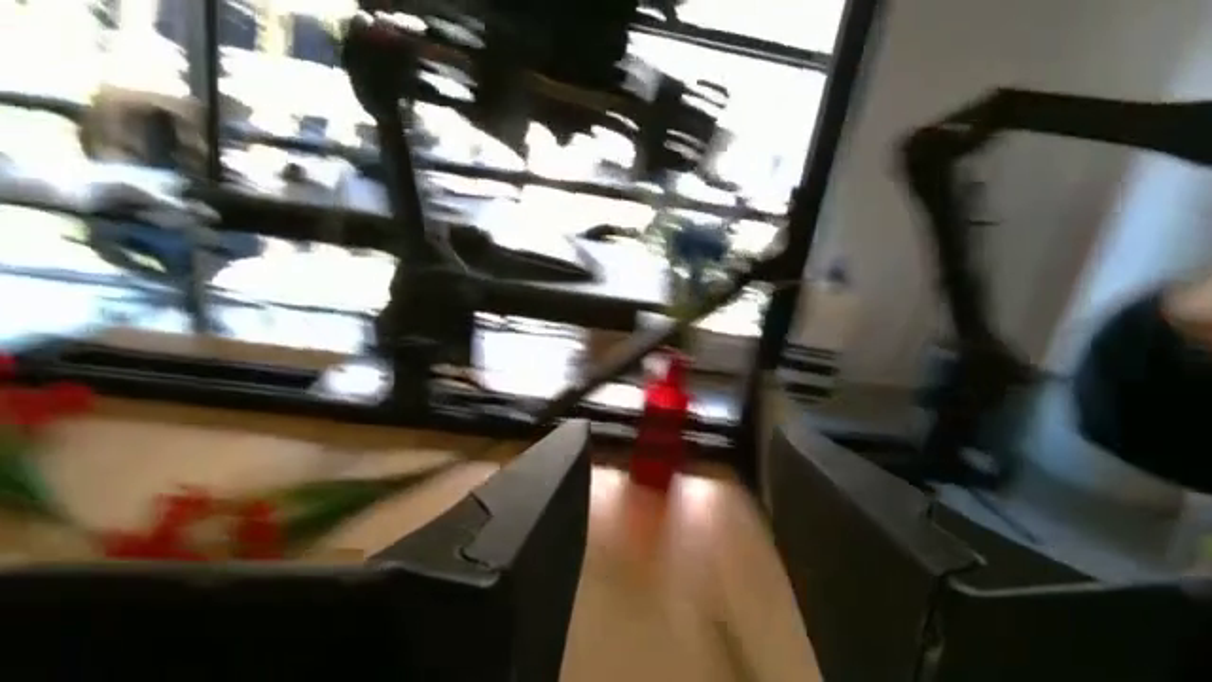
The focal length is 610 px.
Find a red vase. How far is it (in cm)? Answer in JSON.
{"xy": [658, 455], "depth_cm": 62.3}
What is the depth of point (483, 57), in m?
0.342
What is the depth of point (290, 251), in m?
0.940
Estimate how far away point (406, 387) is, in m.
0.630
